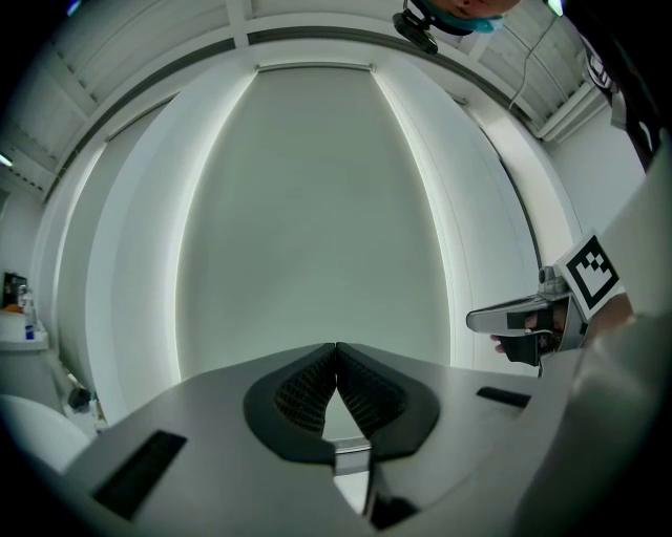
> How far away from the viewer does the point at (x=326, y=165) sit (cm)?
42.3 centimeters.
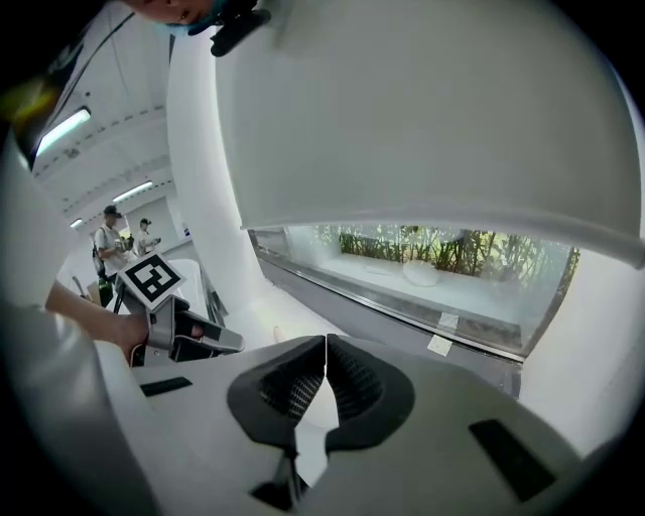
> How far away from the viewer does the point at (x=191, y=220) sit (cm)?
43.0 centimeters.
